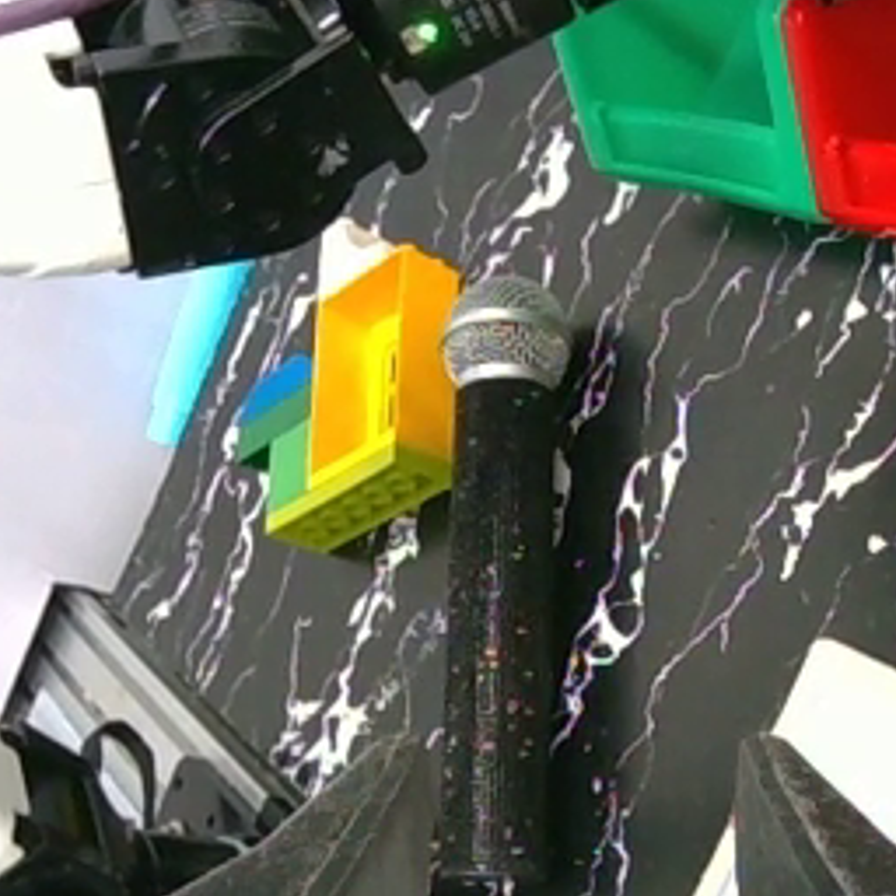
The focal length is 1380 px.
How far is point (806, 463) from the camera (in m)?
0.452
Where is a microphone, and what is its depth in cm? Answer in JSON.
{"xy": [509, 330], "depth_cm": 51.6}
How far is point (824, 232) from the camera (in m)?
0.471
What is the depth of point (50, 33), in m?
0.341
